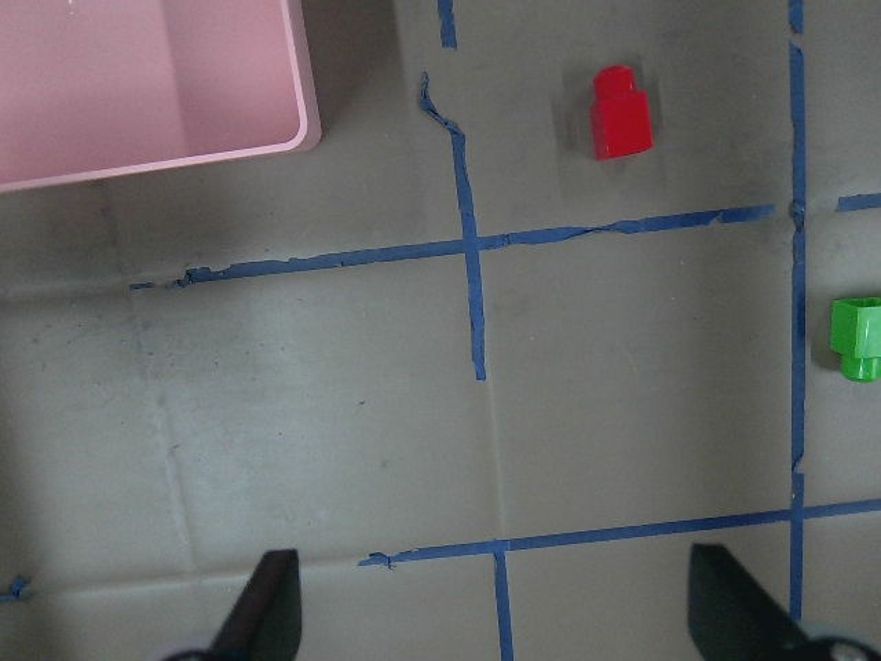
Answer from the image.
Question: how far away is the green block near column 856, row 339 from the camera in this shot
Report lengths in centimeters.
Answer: roughly 45 centimeters

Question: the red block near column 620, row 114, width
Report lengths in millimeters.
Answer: roughly 37 millimeters

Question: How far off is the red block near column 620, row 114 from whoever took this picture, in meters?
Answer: roughly 0.42 meters

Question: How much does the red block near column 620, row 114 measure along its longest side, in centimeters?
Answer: roughly 6 centimeters

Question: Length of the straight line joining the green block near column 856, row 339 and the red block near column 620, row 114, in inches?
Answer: roughly 9 inches

